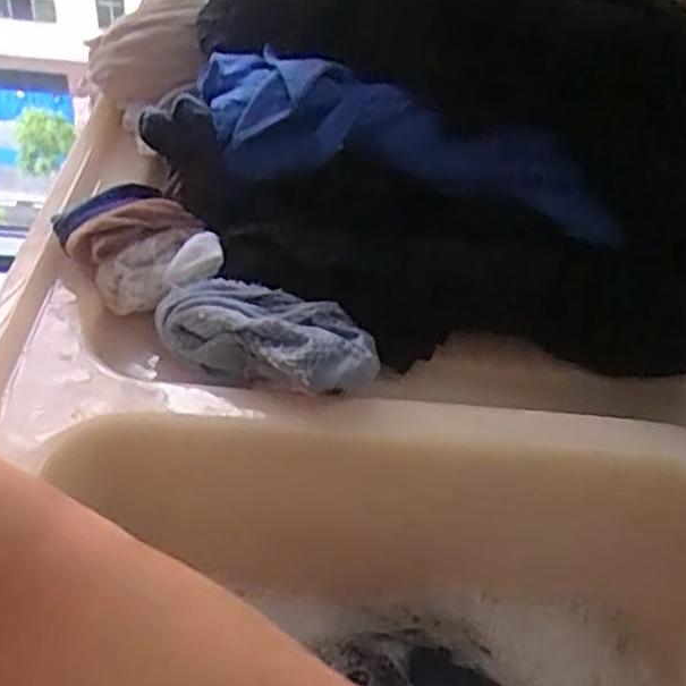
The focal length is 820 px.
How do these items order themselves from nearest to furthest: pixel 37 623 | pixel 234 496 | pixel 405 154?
pixel 37 623 < pixel 234 496 < pixel 405 154

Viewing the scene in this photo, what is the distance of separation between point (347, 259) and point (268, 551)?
174 mm

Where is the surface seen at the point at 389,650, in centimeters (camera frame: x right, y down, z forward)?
(2.6, 16.9, 45.1)

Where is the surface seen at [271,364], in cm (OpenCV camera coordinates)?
(-3.7, 1.1, 43.1)

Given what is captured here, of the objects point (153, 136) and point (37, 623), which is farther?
point (153, 136)

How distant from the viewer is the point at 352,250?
48.5 cm

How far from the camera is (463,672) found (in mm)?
445

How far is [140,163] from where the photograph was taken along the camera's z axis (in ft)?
2.001

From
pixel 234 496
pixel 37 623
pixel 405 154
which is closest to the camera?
pixel 37 623

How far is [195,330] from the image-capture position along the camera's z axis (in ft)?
1.458

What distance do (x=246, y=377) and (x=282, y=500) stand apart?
0.072 m

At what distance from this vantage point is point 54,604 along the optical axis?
26.3cm

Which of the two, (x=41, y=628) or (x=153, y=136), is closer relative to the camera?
(x=41, y=628)

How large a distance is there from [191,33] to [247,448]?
0.291 meters

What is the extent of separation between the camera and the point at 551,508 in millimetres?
461

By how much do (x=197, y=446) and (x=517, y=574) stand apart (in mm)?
201

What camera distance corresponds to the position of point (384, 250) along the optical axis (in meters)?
0.487

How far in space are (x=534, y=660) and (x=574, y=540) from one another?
0.241ft

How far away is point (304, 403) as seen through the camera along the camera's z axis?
0.445 metres

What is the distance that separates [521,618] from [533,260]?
0.212m

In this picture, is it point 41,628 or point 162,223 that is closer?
point 41,628

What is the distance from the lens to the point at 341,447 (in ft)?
1.443

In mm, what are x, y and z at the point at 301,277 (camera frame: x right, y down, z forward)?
(-25, -40, 500)
